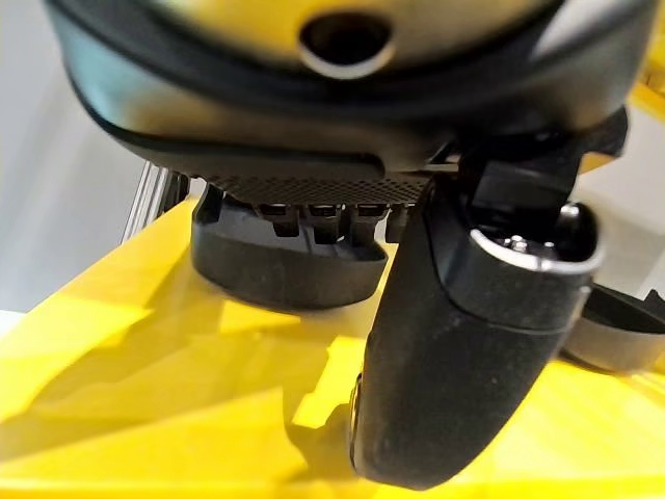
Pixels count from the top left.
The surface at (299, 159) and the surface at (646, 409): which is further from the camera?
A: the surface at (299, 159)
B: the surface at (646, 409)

B: the surface at (646, 409)

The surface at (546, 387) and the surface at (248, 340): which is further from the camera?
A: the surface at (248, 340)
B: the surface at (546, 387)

B: the surface at (546, 387)

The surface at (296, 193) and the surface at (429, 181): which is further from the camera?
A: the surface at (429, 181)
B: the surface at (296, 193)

B: the surface at (296, 193)

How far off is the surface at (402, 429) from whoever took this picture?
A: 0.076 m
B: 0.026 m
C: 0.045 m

A: 0.076 m

